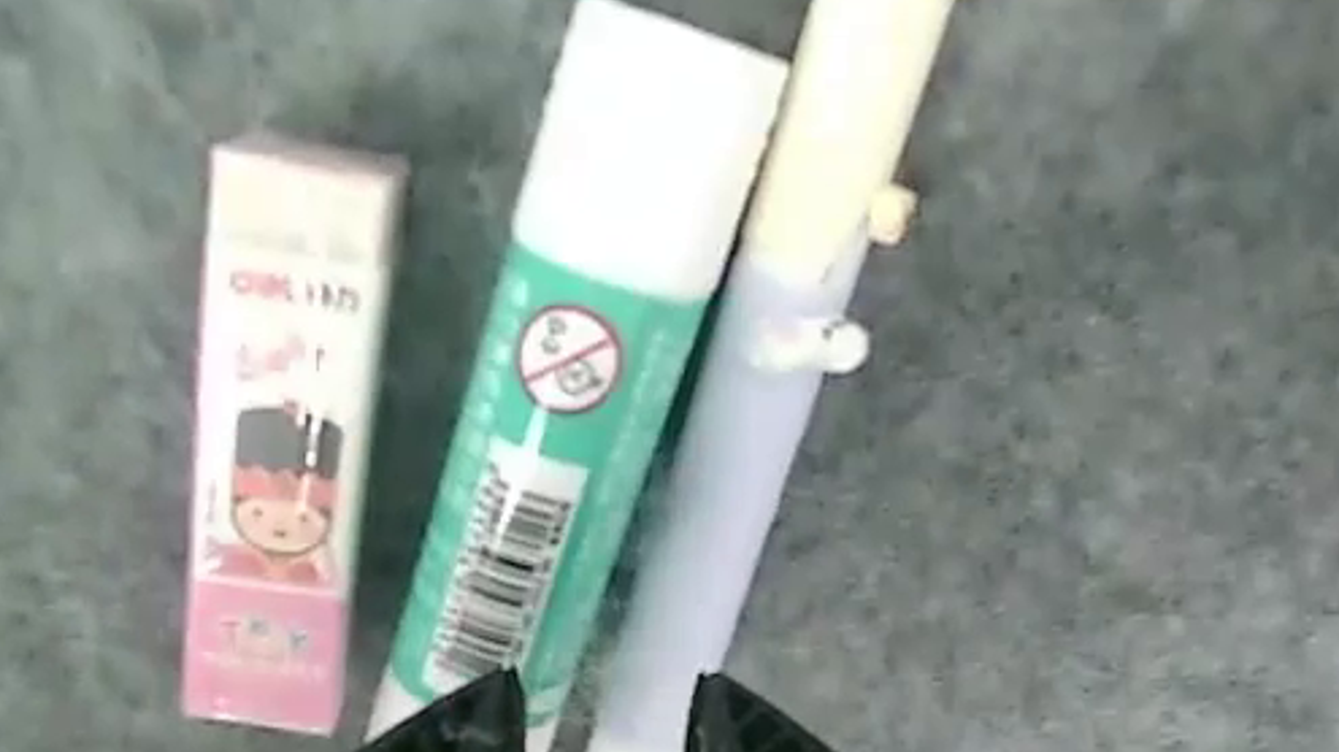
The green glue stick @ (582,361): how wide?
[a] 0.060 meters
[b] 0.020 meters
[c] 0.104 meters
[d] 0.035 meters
[b] 0.020 meters
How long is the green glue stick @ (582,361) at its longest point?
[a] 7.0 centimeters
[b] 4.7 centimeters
[a] 7.0 centimeters
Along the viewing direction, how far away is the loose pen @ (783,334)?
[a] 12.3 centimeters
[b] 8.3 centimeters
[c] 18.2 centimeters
[a] 12.3 centimeters
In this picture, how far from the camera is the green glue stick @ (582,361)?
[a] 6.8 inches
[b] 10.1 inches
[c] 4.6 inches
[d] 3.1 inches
[c] 4.6 inches
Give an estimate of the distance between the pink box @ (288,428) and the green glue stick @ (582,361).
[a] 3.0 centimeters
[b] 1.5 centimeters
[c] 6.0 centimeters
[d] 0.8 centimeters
[a] 3.0 centimeters
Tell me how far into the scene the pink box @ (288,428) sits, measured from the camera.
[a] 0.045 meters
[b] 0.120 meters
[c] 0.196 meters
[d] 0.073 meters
[b] 0.120 meters
